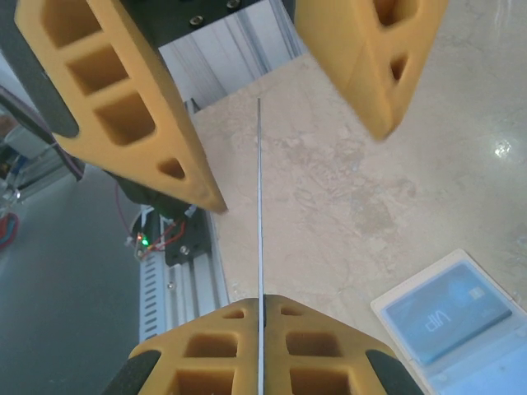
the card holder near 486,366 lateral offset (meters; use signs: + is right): 0.177
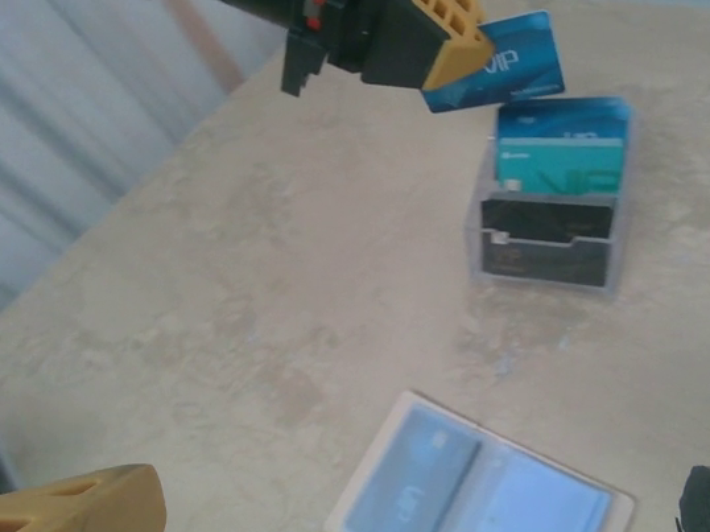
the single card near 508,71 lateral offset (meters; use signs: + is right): 0.046
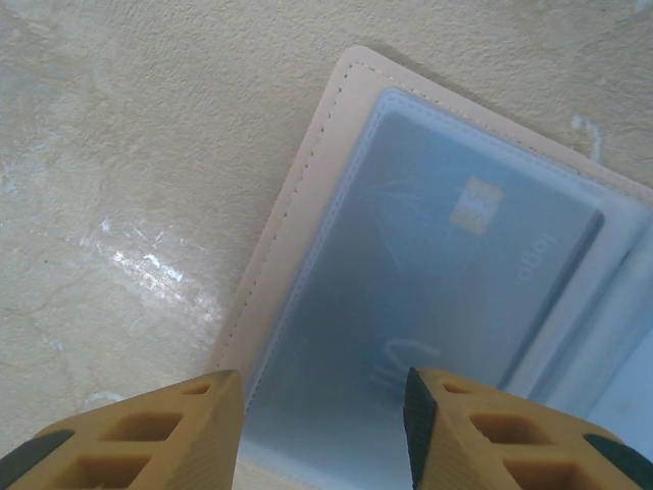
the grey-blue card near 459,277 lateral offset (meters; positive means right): 0.030
